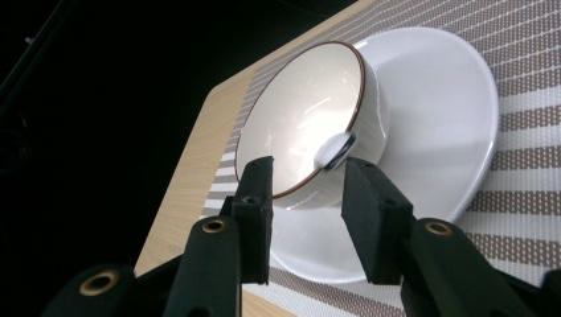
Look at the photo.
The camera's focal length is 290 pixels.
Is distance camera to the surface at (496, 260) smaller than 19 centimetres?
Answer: yes
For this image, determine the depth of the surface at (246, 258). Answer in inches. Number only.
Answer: 3.0
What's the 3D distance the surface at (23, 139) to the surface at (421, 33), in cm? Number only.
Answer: 110.4
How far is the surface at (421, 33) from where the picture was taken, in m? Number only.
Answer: 0.207
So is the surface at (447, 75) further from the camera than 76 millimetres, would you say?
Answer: yes
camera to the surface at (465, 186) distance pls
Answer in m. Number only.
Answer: 0.141
